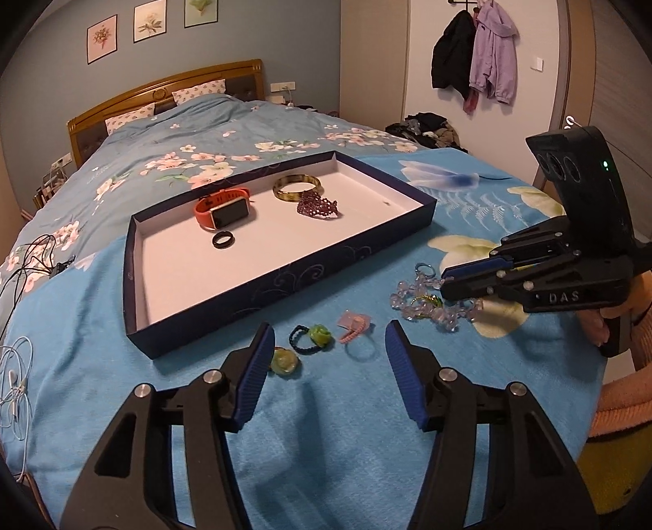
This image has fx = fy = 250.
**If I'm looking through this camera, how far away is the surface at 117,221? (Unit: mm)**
366 mm, roughly.

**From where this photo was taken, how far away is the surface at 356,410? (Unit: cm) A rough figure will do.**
That's 12 cm.

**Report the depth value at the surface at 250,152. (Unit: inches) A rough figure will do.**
29 in or so.

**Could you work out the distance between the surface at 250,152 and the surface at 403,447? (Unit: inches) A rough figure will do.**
My estimate is 33 in.

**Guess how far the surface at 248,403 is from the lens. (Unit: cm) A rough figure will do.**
The surface at 248,403 sits about 8 cm away.

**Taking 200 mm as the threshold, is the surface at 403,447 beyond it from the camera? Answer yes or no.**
No

